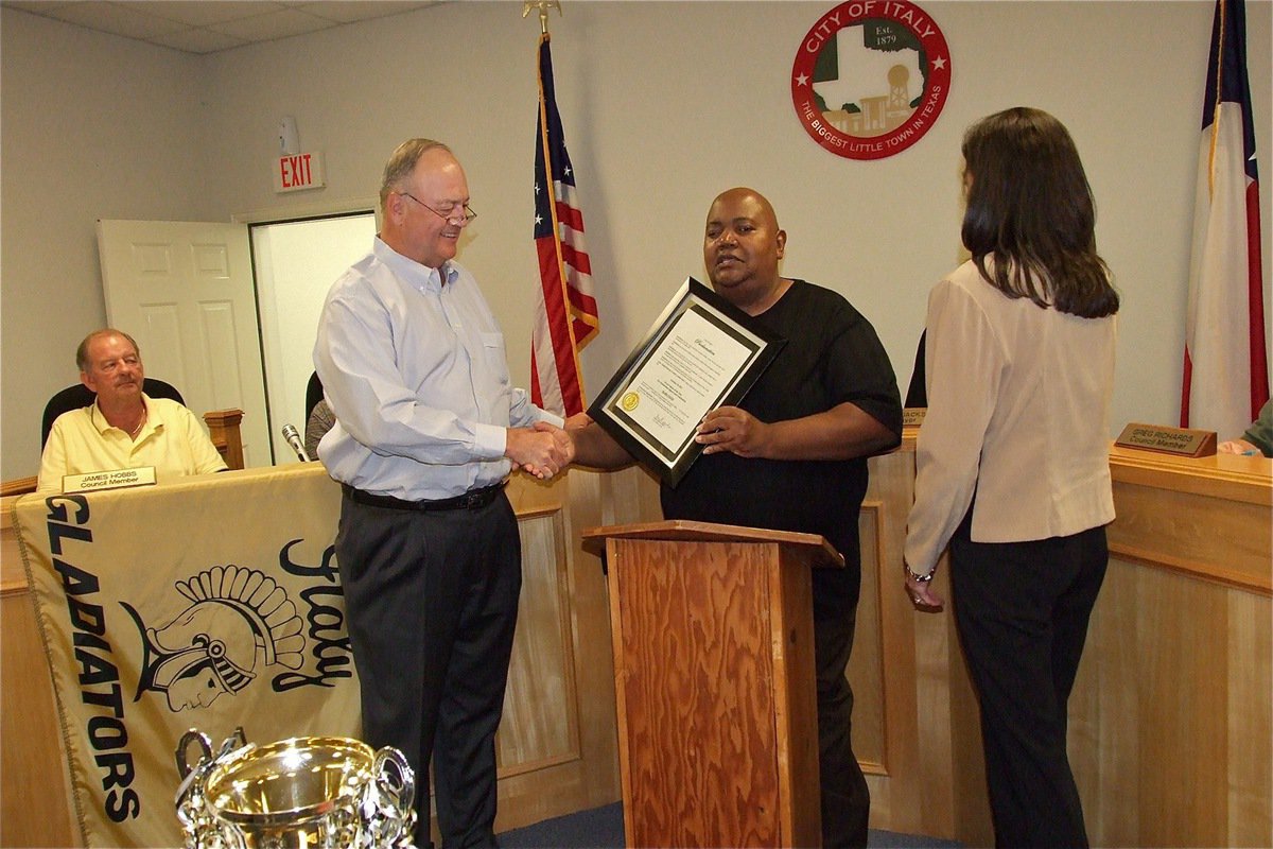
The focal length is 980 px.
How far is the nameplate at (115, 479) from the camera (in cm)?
212.7
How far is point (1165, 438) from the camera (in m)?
1.891
